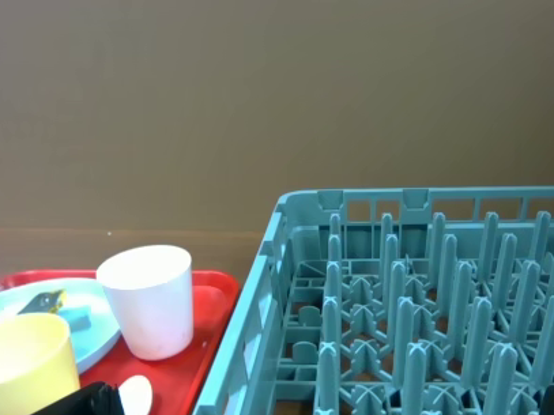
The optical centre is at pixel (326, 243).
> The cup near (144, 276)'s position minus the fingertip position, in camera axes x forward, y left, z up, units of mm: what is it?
(277, 153, 6)
